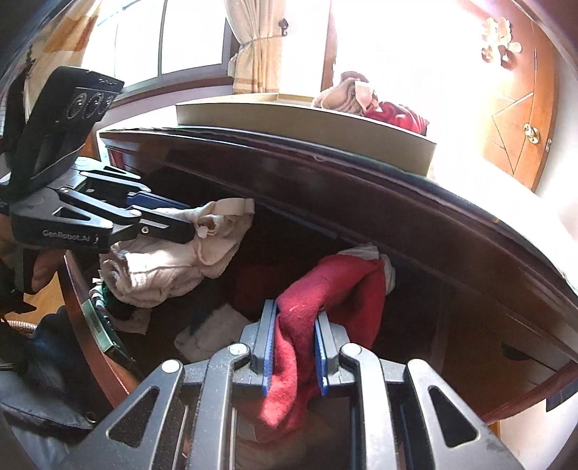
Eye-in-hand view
[INFO] the surface at <339, 312> distance from lens: 4.8 in
[INFO] the surface at <335, 387> z distance from camera: 2.5 in
[INFO] the surface at <255, 117> depth estimate: 6.9 in
[INFO] which farther the surface at <364, 120> vs the surface at <396, 408>: the surface at <364, 120>
[INFO] the surface at <309, 320> camera distance: 3.9 in
[INFO] range to the surface at <293, 297>: 4.2 in
